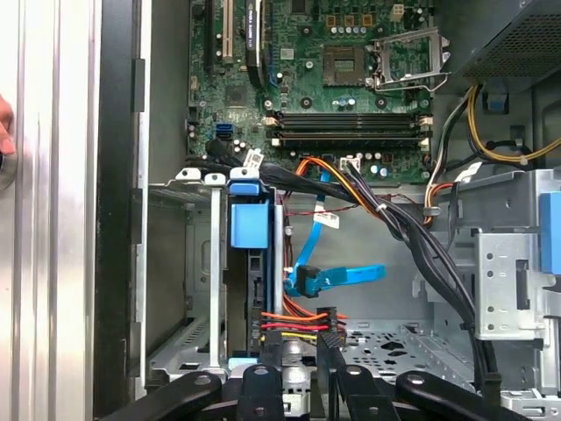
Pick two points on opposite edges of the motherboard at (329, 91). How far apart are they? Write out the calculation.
Real span ≈ 24.1 cm
Opposite edges: (190, 90), (429, 92)
Apparent span = sqrt((429 - 190)^2 + (92 - 90)^2) = 239 px
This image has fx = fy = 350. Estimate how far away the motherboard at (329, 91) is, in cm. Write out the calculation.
Distance from the camera = focal length * real span / apparent span = 350 * 24.1 / 239 = 35.3 cm
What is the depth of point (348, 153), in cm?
34.0
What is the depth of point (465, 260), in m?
0.347
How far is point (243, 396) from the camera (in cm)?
9.8
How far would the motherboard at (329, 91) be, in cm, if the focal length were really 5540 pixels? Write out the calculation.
Distance from the camera = focal length * real span / apparent span = 5540 * 24.1 / 239 = 558.6 cm
